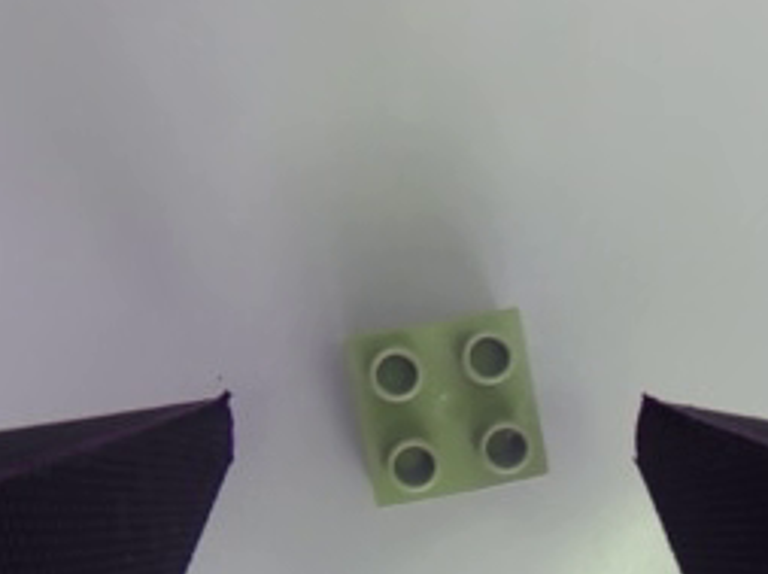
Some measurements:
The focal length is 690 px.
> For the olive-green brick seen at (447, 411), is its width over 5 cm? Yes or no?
no
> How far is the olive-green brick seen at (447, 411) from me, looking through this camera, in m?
0.117
